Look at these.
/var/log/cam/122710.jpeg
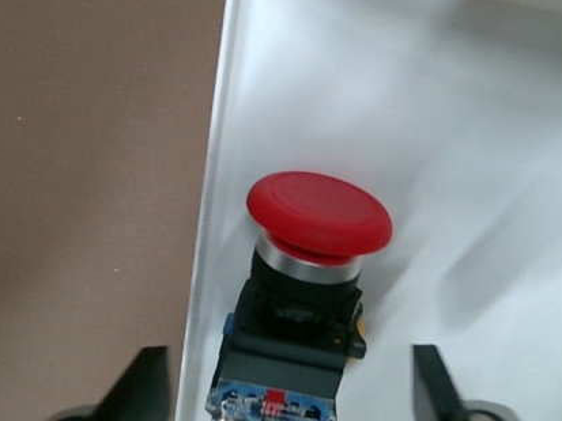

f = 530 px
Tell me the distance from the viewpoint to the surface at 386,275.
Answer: Approx. 162 mm.
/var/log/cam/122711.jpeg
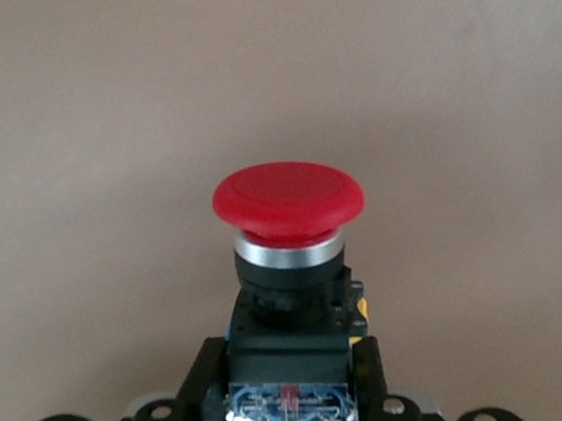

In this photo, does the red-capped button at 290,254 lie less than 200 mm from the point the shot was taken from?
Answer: Yes.
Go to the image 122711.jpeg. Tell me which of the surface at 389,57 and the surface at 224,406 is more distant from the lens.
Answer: The surface at 389,57.
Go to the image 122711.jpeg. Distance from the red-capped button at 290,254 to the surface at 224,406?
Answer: Approx. 51 mm.
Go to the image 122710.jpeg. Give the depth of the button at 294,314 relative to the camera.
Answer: Approx. 142 mm.
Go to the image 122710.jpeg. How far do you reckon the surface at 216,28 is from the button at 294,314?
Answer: Approx. 195 mm.
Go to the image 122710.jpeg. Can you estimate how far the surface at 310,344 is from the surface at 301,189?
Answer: Approx. 43 mm.
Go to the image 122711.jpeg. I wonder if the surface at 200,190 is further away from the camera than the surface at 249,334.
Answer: Yes.
